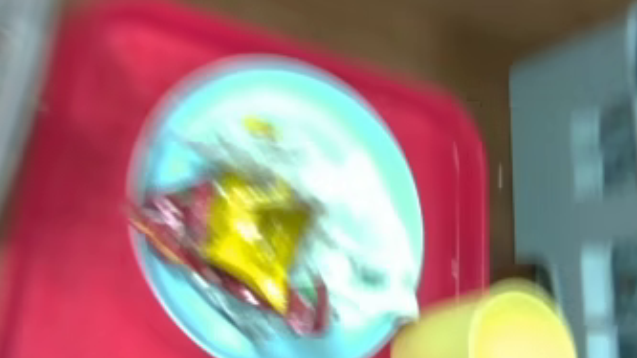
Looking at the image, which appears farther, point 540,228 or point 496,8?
point 496,8

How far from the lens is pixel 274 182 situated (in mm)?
330

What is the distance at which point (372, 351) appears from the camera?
359mm

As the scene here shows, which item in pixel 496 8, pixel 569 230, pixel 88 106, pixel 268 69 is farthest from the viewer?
pixel 496 8

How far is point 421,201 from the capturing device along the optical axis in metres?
0.43

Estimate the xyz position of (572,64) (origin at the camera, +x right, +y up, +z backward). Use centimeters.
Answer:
(18.1, 8.2, -46.0)

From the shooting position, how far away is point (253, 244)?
318 mm

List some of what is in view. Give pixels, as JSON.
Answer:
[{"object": "plate", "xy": [364, 180]}]

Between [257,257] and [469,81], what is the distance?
0.25 meters

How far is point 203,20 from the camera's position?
382 mm

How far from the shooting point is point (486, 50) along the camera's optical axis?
508mm

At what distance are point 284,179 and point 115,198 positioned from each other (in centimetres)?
9.3

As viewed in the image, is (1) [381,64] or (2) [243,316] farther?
(1) [381,64]

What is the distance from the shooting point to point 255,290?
12.27 inches

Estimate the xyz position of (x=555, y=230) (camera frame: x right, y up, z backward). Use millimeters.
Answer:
(162, -36, -439)

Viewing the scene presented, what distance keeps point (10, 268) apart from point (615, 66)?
39.4 centimetres

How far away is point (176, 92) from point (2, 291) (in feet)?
0.48

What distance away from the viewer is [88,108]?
1.106 feet
